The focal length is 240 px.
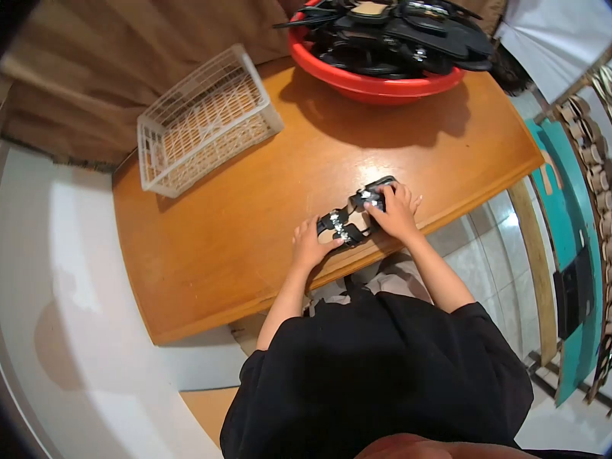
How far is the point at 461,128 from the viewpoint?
1.659 ft

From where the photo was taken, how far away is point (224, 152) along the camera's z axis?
2.070ft

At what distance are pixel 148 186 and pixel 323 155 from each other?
0.505 metres

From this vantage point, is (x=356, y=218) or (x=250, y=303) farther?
(x=250, y=303)

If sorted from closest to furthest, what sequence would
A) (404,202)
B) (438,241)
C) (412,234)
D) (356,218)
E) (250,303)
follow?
(412,234), (404,202), (356,218), (250,303), (438,241)

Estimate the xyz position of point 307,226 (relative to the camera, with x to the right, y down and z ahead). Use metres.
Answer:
(0.004, -0.008, 0.546)

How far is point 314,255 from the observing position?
49.4 cm

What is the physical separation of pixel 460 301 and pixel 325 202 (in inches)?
15.30

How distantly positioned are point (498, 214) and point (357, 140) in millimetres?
1174

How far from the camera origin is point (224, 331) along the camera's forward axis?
4.063 feet

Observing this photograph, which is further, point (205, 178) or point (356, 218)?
point (205, 178)

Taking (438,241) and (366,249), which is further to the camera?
(438,241)

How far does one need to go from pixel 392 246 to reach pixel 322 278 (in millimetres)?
190

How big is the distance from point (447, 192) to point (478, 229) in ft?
2.952

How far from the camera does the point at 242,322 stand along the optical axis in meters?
1.266

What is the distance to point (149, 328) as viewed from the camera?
685 millimetres

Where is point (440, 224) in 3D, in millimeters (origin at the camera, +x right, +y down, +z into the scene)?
(331, -13, 513)

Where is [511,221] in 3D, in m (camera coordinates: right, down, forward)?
(1.255, -0.047, 1.034)

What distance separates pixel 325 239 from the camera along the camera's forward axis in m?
0.542

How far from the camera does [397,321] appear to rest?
32.2cm

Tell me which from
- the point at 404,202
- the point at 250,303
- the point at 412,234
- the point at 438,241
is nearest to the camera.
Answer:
the point at 412,234

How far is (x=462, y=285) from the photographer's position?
351 mm

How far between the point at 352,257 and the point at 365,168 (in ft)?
0.743
